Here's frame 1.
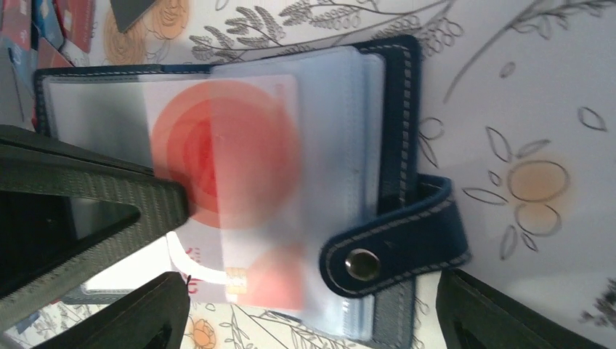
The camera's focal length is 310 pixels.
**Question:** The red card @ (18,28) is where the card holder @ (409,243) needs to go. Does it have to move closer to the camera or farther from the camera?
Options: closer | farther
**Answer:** farther

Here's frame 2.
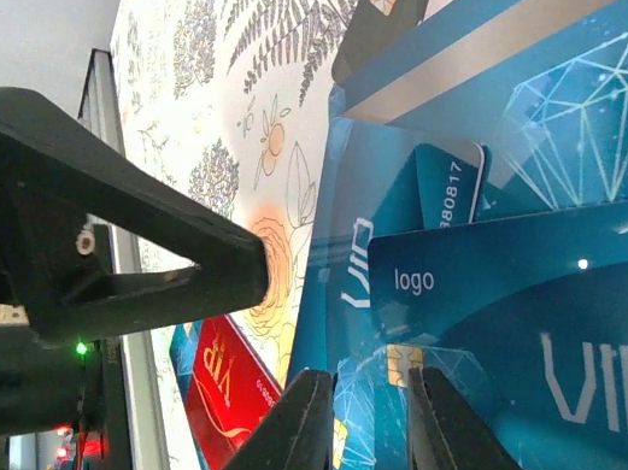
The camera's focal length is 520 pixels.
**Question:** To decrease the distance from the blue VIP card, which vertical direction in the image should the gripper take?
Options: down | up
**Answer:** up

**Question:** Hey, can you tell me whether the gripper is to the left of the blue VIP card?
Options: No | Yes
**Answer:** Yes

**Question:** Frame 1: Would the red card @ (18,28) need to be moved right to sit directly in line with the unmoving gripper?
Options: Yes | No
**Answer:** Yes

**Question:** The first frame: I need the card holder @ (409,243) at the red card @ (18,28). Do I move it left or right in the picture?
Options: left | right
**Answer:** left

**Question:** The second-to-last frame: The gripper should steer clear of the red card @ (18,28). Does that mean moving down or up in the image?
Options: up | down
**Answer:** down

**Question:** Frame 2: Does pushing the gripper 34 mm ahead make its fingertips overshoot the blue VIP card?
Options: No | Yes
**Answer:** Yes

